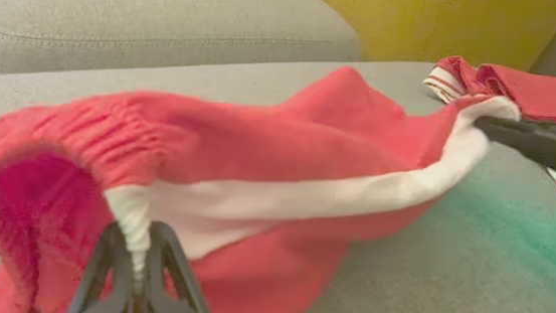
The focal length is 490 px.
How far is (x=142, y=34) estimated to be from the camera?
1.743 ft

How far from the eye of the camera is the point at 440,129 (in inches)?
11.46

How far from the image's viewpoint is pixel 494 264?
11.33 inches

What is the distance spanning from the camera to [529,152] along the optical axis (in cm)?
30.4

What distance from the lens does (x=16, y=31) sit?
454 millimetres

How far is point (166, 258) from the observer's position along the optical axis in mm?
92

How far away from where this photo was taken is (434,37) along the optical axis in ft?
2.554

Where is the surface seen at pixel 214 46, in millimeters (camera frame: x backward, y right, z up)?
(-586, -74, 128)

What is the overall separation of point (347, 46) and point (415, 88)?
263 millimetres

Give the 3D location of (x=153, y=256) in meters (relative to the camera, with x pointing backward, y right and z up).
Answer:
(-0.090, -0.023, -0.019)

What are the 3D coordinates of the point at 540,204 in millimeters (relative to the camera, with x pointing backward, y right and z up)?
(-366, 163, -32)

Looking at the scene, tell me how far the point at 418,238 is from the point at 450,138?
55 millimetres

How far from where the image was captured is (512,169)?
1.301 feet

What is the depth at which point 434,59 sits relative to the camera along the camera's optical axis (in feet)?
2.617

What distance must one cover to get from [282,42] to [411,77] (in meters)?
0.184
